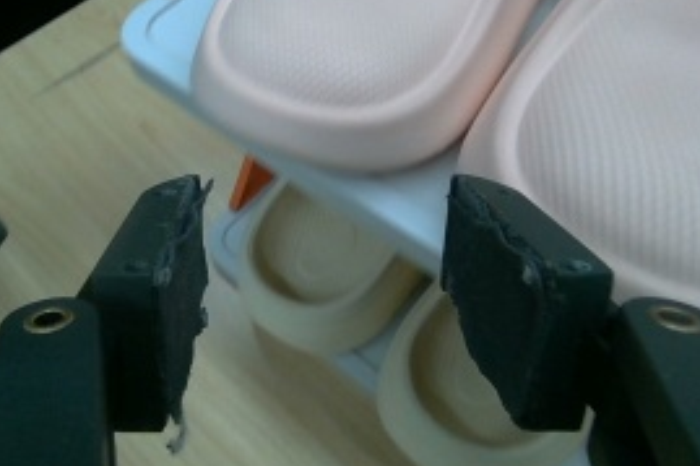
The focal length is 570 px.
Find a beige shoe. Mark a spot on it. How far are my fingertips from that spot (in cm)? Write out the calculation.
Where the fingertips would meet: at (324, 222), depth ≈ 11.2 cm
Beige shoe: at (329, 285), depth ≈ 28.1 cm
Ahead = object depth − fingertip depth = 28.1 − 11.2 = 16.9 cm
Right of the fingertips ≈ 1.6 cm
Down from the fingertips ≈ 4.1 cm
Straight-line distance = √(ahead² + right² + down²) = √(16.9² + 1.6² + 4.1²) = 17.5 cm
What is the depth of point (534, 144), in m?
0.162
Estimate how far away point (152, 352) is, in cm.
7.3
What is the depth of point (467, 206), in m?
0.096
